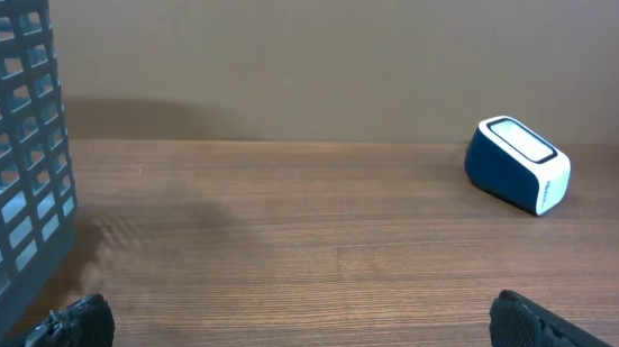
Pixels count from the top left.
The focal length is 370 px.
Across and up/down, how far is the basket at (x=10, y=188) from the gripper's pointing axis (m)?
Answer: 0.203 m left, 0.041 m down
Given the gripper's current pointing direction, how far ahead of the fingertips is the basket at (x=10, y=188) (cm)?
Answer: ~15.4 cm
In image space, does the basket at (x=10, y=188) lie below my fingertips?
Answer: no
